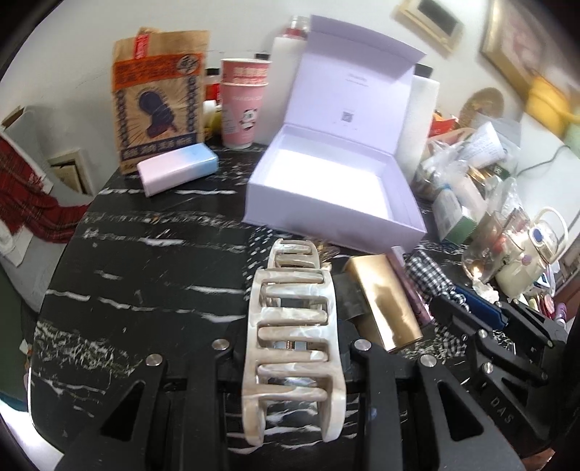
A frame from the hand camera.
[request] What's nearer the camera in this picture, pixel 299,419 or pixel 350,278?
[reply] pixel 299,419
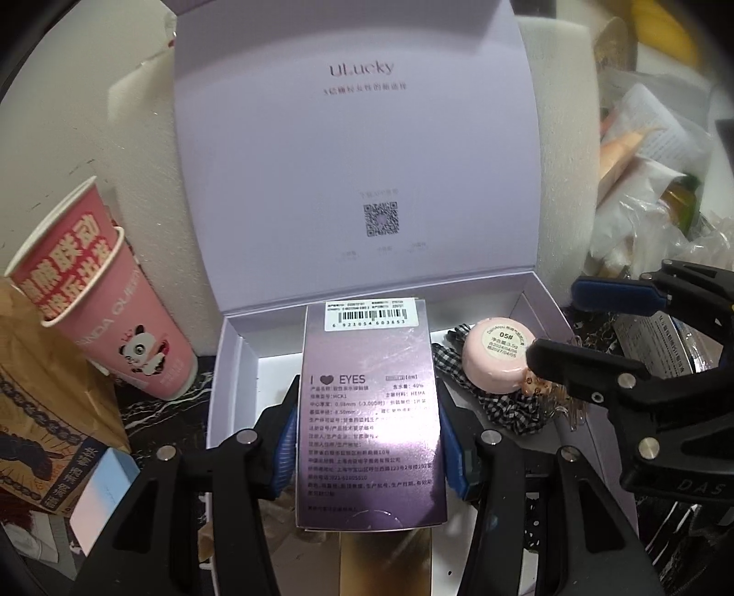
[request] What's nearer the camera in this picture, pixel 390,516 or pixel 164,291?
[reply] pixel 390,516
